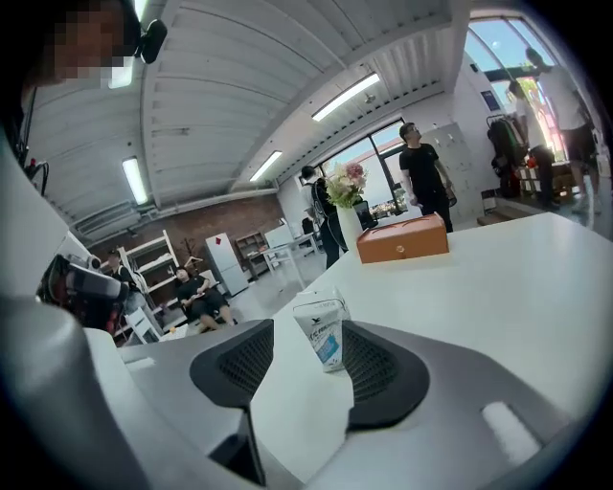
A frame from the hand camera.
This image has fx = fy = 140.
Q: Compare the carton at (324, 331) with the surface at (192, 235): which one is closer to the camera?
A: the carton at (324, 331)
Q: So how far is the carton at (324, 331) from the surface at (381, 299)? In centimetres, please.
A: 16.8 cm
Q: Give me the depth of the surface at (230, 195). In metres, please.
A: 3.612 m
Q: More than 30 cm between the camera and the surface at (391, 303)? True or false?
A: false
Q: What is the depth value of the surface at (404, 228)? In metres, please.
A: 0.360 m
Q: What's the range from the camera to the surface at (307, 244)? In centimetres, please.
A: 446.1 cm
